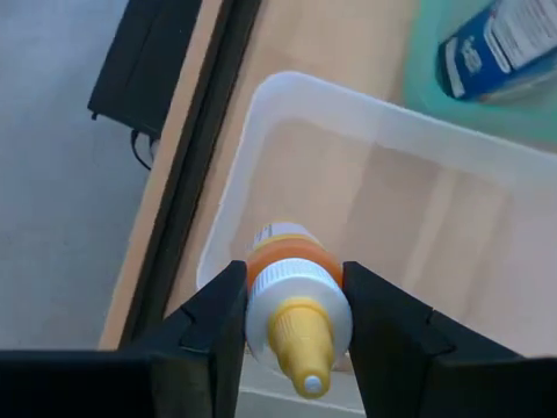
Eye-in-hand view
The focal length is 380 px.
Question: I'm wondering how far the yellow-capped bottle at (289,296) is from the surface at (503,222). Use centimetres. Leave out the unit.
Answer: 22.1

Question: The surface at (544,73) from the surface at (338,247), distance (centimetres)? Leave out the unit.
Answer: 14.4

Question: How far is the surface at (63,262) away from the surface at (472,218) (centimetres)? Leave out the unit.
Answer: 114.5

